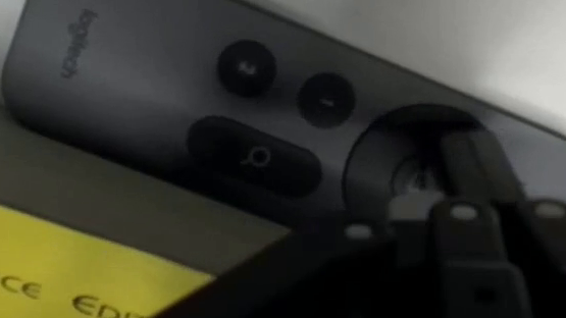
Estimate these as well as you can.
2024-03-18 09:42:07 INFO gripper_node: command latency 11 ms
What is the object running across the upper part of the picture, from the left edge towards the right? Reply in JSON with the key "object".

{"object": "Logitech remote"}

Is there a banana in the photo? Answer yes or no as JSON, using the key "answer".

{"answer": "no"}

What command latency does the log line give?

The log line gives a command latency of 11 ms.

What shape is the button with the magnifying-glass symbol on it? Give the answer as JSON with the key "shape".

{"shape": "elongated with rounded ends"}

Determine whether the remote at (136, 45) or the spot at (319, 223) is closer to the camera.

The spot at (319, 223)

